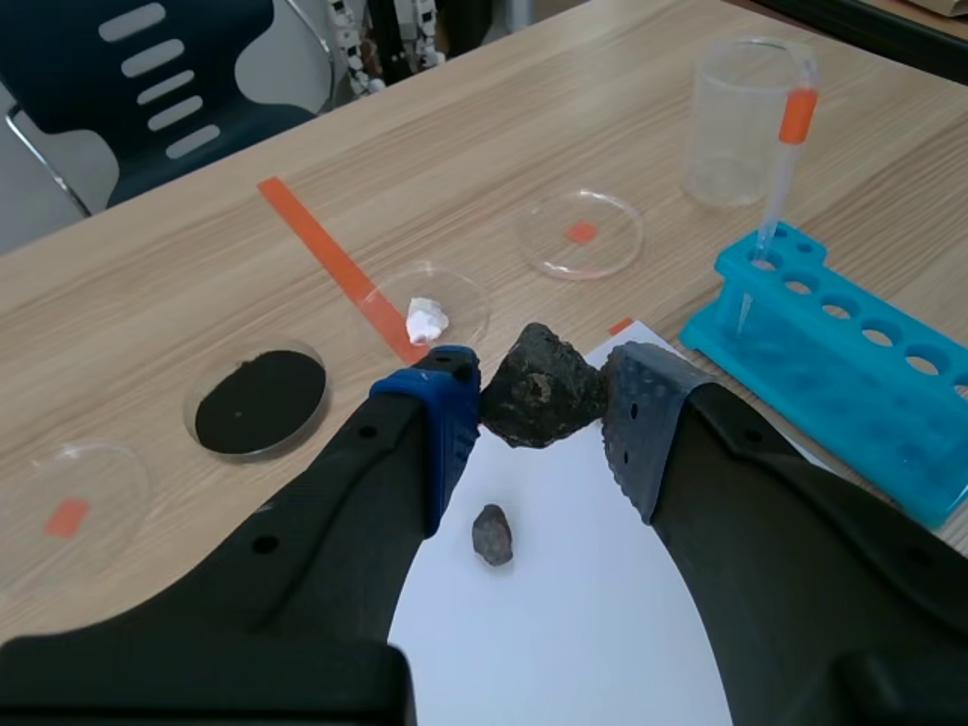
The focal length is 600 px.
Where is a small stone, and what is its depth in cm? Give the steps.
Pixel: (492, 533)
Edge pixels: (492, 504), (492, 566)
Size in the image = 566 - 504 = 62 px
Physical size ≈ 3.0 cm
Distance from the camera = focal length × physical size / size in the image = 600 × 3.0 / 62 = 29.0 cm
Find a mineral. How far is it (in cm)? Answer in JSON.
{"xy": [533, 397], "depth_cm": 13.8}
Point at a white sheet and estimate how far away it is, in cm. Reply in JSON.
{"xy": [563, 607], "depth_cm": 28.1}
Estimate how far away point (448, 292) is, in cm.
41.3
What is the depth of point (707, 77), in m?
0.381
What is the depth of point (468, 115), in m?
0.551
